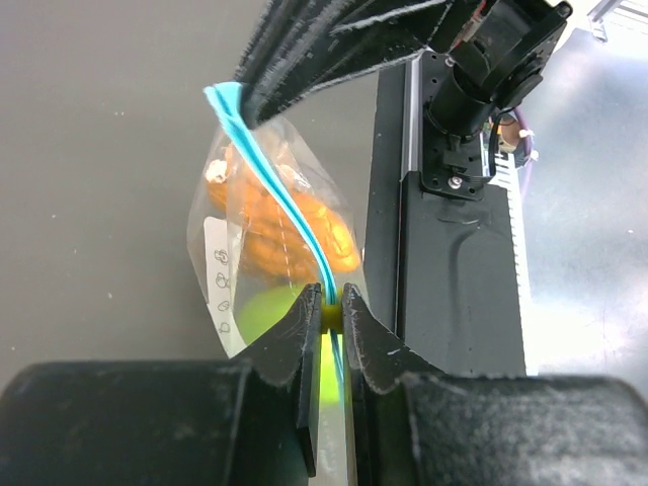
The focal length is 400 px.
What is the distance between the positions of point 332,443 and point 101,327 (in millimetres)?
190

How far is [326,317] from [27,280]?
26.5 centimetres

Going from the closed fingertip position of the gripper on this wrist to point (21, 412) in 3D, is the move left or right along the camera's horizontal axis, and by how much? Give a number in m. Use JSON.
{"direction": "left", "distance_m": 0.026}

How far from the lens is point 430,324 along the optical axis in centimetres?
34.2

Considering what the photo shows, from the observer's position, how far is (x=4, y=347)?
263 millimetres

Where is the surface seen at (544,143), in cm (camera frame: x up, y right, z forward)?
(12.1, 25.9, 47.2)

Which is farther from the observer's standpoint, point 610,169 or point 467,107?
point 610,169

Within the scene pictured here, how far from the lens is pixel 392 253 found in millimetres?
374

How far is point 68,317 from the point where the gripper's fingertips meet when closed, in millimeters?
231

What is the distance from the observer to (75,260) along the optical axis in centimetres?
29.5

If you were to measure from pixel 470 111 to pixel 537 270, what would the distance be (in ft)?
0.56

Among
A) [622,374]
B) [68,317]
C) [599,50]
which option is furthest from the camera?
[599,50]

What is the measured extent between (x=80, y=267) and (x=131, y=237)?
0.04m

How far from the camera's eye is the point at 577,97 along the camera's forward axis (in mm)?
524

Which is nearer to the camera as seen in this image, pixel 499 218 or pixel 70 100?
pixel 70 100

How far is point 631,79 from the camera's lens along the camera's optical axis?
57.0 centimetres

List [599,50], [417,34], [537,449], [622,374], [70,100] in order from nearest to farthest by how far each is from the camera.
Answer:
[537,449] < [417,34] < [70,100] < [622,374] < [599,50]

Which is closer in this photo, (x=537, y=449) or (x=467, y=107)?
(x=537, y=449)

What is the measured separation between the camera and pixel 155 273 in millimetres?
306

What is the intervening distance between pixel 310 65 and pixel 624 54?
696 millimetres

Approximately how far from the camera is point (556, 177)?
45.3 centimetres

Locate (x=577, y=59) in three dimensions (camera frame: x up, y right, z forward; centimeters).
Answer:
(26.5, 35.7, 56.2)

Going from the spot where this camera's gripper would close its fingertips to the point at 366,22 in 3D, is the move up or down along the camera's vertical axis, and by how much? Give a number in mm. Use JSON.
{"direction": "up", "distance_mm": 88}

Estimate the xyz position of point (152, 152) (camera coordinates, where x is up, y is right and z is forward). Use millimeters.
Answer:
(80, -155, 346)

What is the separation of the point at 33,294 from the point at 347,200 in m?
0.26

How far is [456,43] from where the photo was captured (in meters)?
0.15

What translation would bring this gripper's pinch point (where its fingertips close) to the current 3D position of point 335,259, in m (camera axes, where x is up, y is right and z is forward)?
(0.011, 0.002, 0.046)
